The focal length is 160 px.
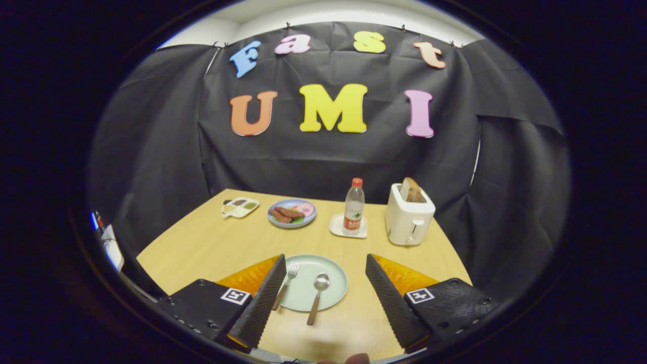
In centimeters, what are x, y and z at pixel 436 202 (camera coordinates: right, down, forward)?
(63.6, 11.9, 79.4)

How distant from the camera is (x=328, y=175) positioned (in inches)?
33.71

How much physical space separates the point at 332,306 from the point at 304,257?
184mm

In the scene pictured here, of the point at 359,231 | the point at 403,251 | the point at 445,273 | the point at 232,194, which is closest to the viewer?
the point at 445,273

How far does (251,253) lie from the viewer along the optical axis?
1.419 feet

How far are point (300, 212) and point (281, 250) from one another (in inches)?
8.56

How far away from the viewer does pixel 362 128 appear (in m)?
0.75

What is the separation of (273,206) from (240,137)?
0.53 meters

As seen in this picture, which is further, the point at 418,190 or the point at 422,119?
the point at 422,119

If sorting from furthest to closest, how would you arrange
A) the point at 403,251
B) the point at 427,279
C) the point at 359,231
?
the point at 359,231 > the point at 403,251 > the point at 427,279

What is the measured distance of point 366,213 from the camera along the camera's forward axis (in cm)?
68.5

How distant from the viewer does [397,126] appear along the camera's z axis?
2.330 ft

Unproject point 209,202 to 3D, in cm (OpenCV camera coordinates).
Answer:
(-64.2, 11.0, 69.9)

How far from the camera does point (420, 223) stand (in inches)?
16.47

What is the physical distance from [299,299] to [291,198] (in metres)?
0.60

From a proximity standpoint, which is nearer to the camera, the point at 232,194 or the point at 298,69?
the point at 298,69

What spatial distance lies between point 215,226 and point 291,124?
667mm

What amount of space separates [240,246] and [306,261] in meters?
0.24

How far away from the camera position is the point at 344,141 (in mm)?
781

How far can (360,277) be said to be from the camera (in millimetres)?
364

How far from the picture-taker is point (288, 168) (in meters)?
0.87

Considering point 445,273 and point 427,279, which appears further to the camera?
point 445,273

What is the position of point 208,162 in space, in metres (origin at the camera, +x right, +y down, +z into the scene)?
(-0.816, -0.172, 0.873)
